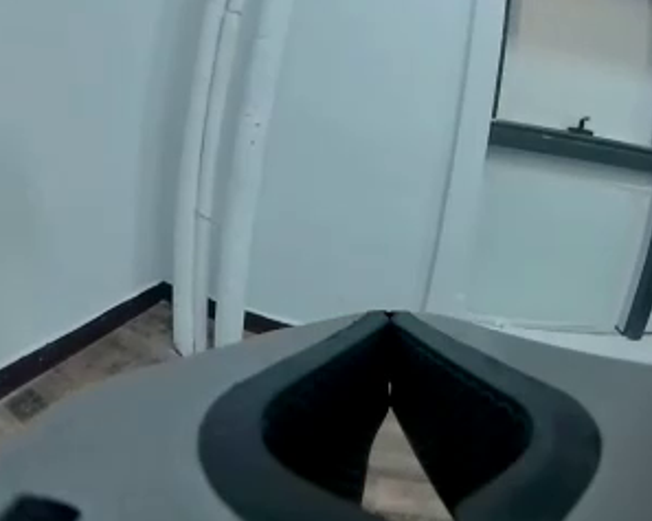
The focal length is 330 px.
Is the spot at pixel x=411, y=75 in excess of 13 inches from the lens?
a: No
b: Yes
-> b
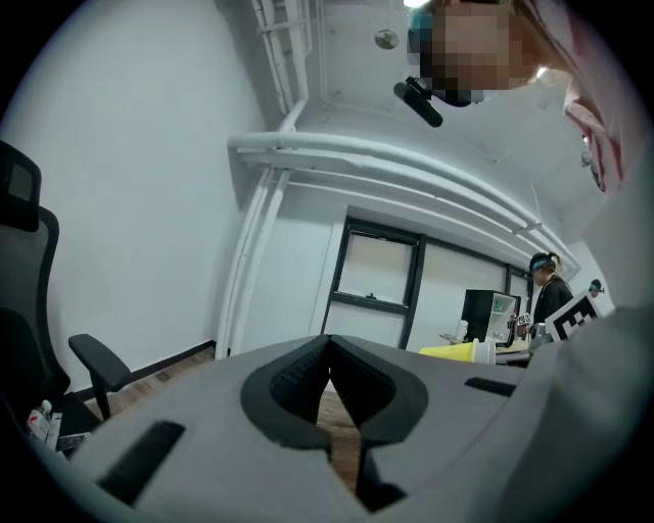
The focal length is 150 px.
Is the spot at pixel x=284, y=334 in excess of 40 inches from the lens?
a: Yes
b: No
-> a
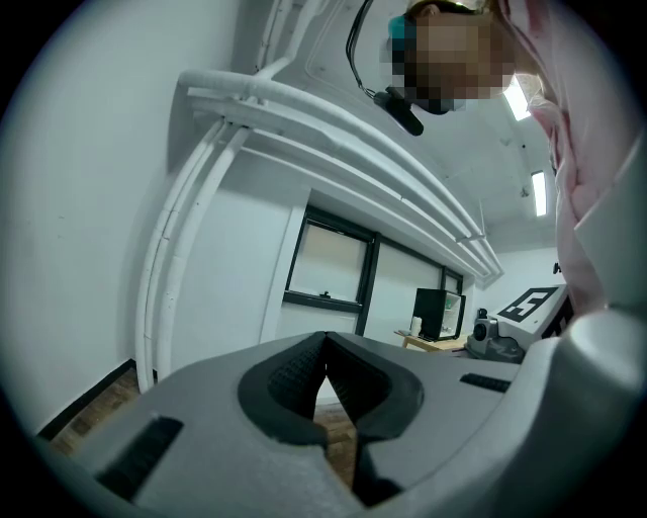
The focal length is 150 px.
Is the spot at pixel x=190, y=281 in excess of 18 inches from the lens?
a: No
b: Yes
-> b
